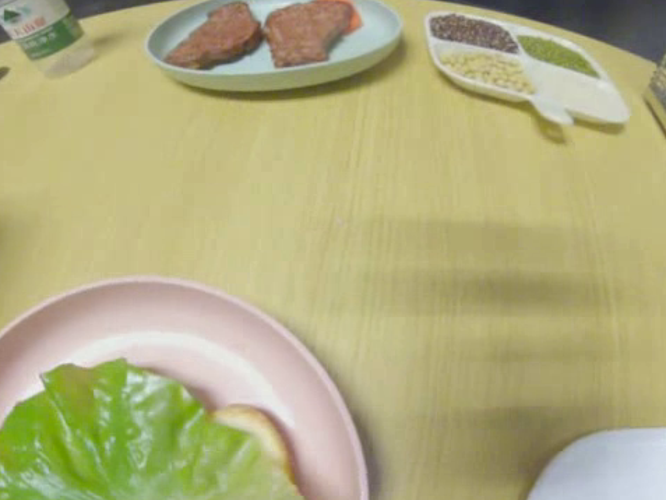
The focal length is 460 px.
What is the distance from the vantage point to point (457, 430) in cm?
18.8

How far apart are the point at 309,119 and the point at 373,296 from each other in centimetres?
15.3

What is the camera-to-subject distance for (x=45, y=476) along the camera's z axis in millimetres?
142

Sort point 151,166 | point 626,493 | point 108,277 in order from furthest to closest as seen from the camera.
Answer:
point 151,166, point 108,277, point 626,493

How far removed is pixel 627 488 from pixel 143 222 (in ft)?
1.01

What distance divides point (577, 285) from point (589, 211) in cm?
6.6

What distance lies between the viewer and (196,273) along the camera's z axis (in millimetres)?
235

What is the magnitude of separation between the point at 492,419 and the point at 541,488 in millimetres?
44

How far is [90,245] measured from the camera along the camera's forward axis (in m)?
0.25

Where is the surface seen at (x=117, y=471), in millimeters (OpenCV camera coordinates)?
(-86, 98, 147)

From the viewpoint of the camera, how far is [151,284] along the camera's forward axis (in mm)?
197

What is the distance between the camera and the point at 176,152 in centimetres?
28.9

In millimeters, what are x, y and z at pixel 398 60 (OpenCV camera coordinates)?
(58, -183, 348)

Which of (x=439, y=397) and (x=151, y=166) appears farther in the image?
(x=151, y=166)

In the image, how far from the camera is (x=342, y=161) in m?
0.28

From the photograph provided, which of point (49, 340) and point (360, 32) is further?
point (360, 32)

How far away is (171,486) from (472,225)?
0.21 m

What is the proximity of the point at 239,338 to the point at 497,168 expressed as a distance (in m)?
0.20

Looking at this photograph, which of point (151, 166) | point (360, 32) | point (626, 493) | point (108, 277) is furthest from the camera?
point (360, 32)

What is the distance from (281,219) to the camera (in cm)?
25.2

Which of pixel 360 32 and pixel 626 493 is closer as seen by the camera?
pixel 626 493

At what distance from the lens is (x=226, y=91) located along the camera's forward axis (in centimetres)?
32.7

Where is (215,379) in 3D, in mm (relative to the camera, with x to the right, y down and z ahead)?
(-52, 65, 192)
